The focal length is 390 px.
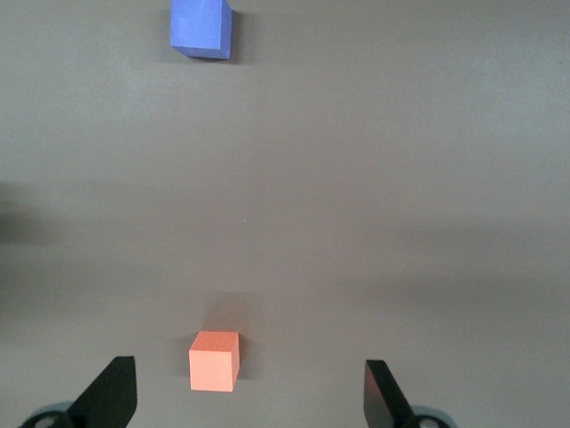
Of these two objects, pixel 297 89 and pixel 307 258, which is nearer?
pixel 297 89

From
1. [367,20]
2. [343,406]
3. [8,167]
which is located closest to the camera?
[367,20]

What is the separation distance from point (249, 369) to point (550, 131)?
547 mm

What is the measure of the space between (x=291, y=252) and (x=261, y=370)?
0.20 metres

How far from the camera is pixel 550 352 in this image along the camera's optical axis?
58.3 centimetres

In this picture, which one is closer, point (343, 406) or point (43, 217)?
point (43, 217)

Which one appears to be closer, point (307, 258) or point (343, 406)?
point (307, 258)

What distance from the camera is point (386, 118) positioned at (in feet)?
1.72

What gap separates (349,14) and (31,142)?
46.7 cm

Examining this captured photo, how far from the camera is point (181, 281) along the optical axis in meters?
0.58

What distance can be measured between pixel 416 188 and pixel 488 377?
0.32 metres

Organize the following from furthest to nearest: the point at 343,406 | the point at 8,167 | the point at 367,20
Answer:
the point at 343,406 → the point at 8,167 → the point at 367,20

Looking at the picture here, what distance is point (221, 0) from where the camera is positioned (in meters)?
0.45

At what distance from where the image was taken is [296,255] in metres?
0.57

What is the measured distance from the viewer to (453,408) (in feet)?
1.99

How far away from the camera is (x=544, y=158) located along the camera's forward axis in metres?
0.53

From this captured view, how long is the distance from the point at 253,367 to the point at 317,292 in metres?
0.16

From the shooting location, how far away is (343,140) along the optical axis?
0.53 m

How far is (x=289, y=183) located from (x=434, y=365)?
0.36 meters

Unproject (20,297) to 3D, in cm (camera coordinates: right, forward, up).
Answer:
(-41.2, 59.5, -13.1)

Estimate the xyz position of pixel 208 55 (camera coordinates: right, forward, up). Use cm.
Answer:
(-9.6, 49.6, 20.0)

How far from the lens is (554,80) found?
0.51 metres

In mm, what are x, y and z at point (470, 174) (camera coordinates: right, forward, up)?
(253, 536, 54)
